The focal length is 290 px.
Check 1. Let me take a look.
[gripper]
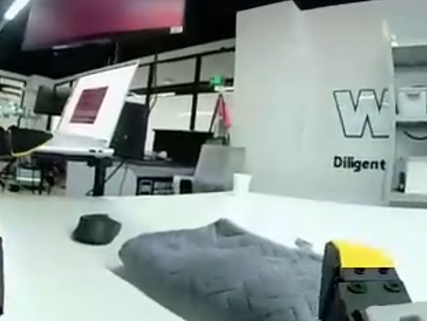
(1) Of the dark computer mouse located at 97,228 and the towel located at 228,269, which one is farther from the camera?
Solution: the dark computer mouse
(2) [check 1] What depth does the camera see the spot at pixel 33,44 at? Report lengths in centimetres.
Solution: 74 cm
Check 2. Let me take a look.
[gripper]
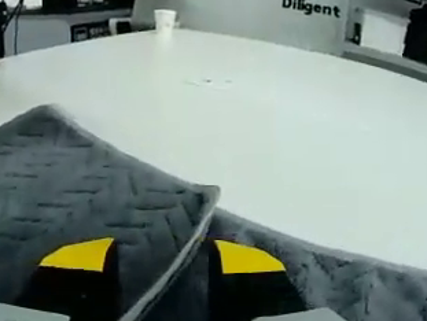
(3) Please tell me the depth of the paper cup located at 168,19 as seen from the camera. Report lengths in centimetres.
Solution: 84 cm
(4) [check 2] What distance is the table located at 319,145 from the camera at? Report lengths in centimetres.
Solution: 30 cm
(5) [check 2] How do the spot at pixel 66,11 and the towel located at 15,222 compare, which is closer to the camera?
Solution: the towel located at 15,222
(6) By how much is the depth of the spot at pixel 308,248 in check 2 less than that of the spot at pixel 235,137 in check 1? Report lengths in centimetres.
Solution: 292 cm
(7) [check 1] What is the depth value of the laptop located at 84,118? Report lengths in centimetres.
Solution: 75 cm
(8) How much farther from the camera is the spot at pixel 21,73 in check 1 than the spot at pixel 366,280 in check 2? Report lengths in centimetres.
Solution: 479 cm
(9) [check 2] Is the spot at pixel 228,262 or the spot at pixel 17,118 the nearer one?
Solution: the spot at pixel 228,262
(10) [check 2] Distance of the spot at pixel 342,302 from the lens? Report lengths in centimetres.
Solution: 14 cm
